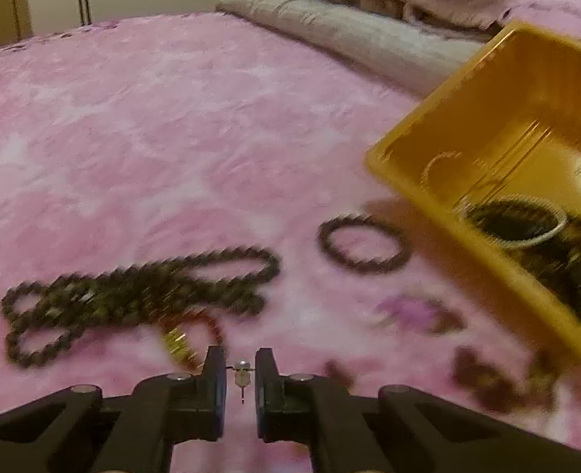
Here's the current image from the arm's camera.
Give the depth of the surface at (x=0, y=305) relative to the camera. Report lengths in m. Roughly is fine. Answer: 0.21 m.
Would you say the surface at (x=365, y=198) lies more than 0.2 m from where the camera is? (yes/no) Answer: Yes.
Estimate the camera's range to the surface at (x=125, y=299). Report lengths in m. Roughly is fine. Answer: 0.21 m.
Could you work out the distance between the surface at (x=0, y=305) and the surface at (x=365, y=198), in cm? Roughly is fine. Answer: 27 cm.
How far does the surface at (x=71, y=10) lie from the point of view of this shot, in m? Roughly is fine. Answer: 1.70 m.
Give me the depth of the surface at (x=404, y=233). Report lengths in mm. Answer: 298 mm.
